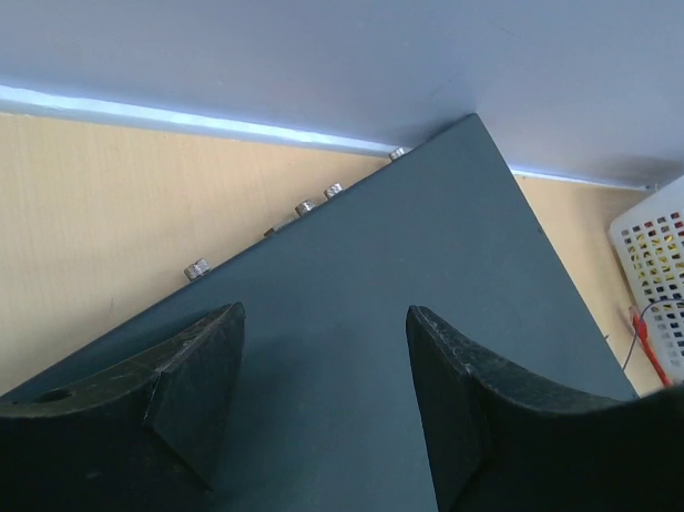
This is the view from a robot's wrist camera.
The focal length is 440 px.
distance camera point 19,233
Report lengths in cm. A rough figure will do. Answer: around 16 centimeters
distance camera point 521,339
Report lengths in cm. A rough figure will do. Answer: around 26 centimeters
distance camera the switch box @ 427,282
Report lengths in cm. A rough figure will do. Answer: around 22 centimeters
distance camera point 377,444
Report lengths in cm. A rough figure will do. Answer: around 17 centimeters
distance camera point 85,448
Report lengths in cm. A rough figure will do. Answer: around 6 centimeters
